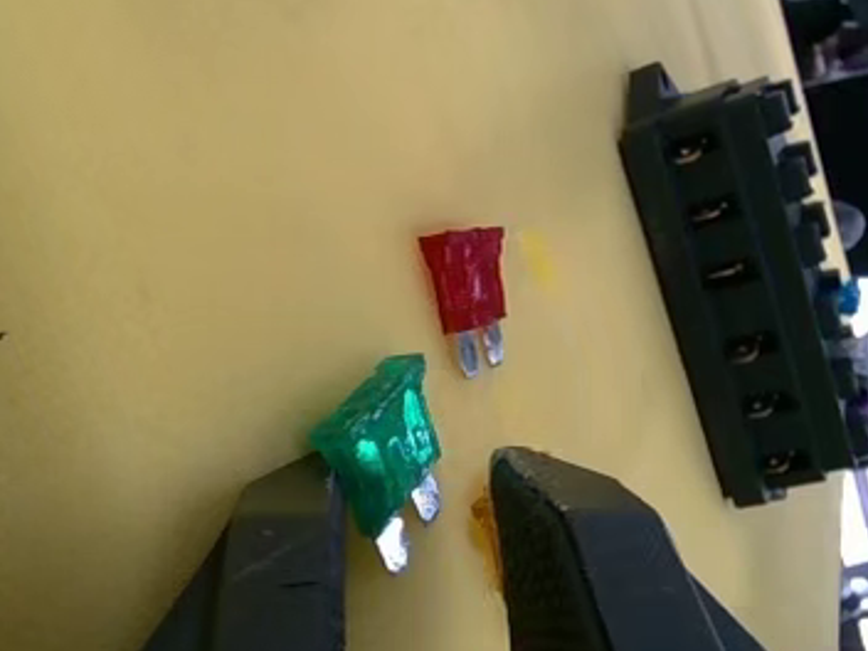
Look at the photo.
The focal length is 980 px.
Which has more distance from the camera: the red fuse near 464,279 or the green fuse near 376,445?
The red fuse
